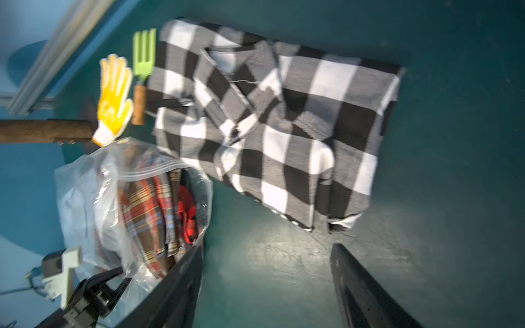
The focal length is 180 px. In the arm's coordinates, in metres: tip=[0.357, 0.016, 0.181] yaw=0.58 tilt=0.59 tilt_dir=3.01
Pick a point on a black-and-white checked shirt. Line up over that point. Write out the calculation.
Black-and-white checked shirt: pixel (284, 127)
Going straight down, the gripper lands at: (312, 196)
Offset right in the image: about -0.036 m
Offset up in the image: about 0.071 m
Image right, in the arm's axes = (cos(yaw), sin(yaw)) = (cos(0.58), sin(0.58)) = (0.836, 0.548)
Image up, in the arm's axes = (-sin(yaw), cos(yaw)) = (-0.548, 0.836)
Move = offset right * image right + offset up * image up = -0.036 * (0.836, 0.548) + 0.071 * (-0.548, 0.836) = (-0.069, 0.040) m
New position = tip + move = (0.357, 0.016) + (-0.069, 0.040) = (0.288, 0.056) m
Distance to move = sqrt((-0.069)^2 + 0.040^2) = 0.080 m
Already lined up (within 0.02 m)? 0.080 >= 0.02, so no
